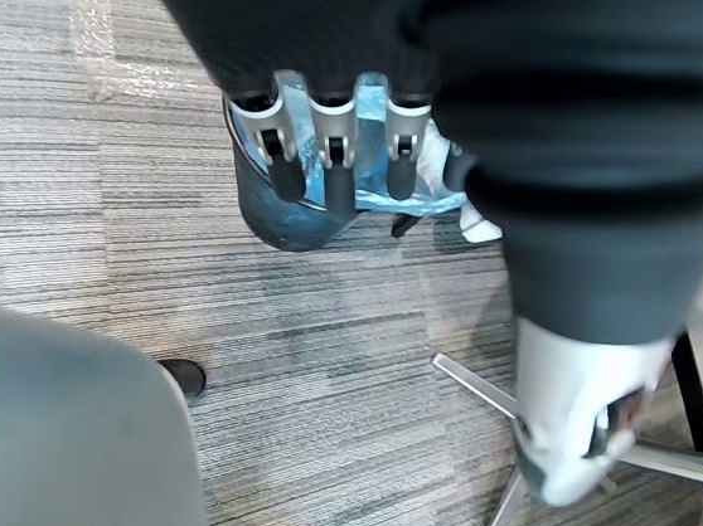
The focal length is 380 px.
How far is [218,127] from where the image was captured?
0.623 meters

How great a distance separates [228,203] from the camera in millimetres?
601

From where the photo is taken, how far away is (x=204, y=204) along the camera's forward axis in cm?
58.9

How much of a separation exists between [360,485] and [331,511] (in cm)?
5.4

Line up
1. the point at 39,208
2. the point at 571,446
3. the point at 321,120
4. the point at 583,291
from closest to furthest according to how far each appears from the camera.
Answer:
the point at 583,291 → the point at 571,446 → the point at 321,120 → the point at 39,208

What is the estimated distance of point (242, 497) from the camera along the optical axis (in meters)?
0.519

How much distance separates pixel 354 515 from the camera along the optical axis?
1.832 feet

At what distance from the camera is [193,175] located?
594 millimetres

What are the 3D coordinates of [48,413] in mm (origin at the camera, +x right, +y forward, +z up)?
(-88, 116, -44)

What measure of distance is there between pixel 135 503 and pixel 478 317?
650 mm

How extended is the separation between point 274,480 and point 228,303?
10.06 inches

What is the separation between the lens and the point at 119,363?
0.503 ft

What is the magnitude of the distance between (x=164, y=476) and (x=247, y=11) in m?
0.150

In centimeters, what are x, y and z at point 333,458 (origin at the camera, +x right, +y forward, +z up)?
(-2.6, 56.6, -29.3)

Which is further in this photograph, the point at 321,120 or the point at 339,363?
the point at 339,363

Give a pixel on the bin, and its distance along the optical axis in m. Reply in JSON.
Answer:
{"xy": [281, 218], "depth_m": 0.494}

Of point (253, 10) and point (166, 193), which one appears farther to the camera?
point (166, 193)

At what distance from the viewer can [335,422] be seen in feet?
1.899
